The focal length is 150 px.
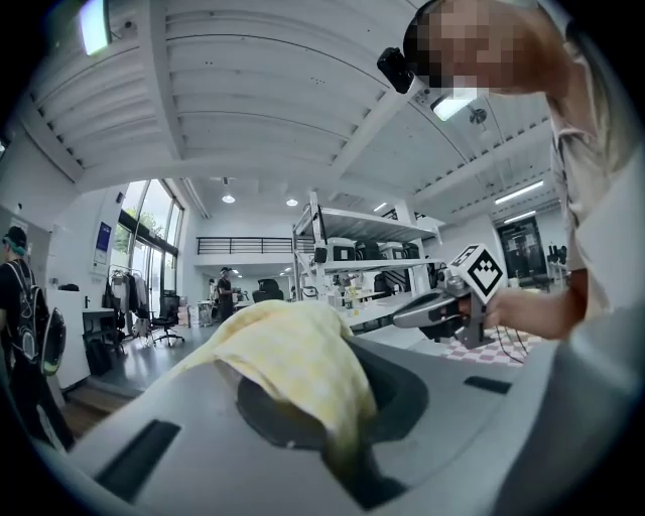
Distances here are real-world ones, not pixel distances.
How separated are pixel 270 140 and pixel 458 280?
202.1 cm

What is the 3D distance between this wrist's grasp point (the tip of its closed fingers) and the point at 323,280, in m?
0.921

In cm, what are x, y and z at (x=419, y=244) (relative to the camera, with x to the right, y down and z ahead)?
(165.5, -24.0, 239.2)

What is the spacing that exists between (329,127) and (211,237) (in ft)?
23.210

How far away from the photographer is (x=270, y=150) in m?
1.560

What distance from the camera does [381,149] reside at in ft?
5.511

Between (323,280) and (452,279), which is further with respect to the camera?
(323,280)

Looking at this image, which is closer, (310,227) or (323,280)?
(323,280)

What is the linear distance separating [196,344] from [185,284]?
11.885ft

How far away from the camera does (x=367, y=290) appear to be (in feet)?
15.838

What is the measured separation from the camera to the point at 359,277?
524.1cm

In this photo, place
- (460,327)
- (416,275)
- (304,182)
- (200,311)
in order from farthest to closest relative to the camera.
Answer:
(200,311) > (416,275) > (304,182) > (460,327)

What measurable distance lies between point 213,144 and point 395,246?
7.937 ft

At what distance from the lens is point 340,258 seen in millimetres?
1320

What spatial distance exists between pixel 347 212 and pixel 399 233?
3.082 feet

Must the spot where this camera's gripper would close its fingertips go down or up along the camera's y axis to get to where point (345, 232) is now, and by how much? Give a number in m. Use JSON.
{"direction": "up", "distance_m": 0.336}

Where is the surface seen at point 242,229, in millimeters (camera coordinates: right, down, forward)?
(-3949, -1392, 6742)

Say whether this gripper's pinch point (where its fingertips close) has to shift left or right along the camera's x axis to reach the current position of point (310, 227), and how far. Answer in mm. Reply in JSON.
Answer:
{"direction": "left", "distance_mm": 141}

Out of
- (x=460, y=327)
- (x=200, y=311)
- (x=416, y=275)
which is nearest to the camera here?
(x=460, y=327)

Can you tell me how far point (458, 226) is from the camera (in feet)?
13.587

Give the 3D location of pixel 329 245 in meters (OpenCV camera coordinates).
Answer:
(0.039, -0.111, 1.311)

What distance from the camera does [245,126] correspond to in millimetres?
1171

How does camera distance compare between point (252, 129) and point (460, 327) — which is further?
point (252, 129)

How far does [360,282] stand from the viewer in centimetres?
518.4

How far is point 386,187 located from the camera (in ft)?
7.855

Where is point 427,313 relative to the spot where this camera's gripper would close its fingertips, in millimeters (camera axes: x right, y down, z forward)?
(150, 32, 89)

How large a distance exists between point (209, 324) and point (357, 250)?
5.437 m
